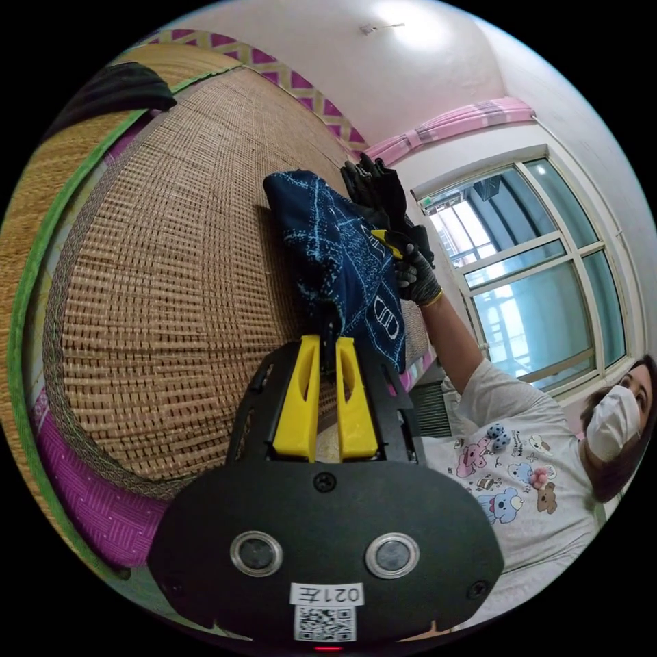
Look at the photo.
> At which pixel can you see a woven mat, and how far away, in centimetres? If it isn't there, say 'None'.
[171, 274], 10.6 cm
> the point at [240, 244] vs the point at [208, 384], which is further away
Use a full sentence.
Of the point at [240, 244] and the point at [208, 384], the more remote from the camera is the point at [240, 244].
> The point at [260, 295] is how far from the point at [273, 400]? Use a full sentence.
A straight line from the point at [273, 400] to the point at [260, 295] would be 12.5 cm long.
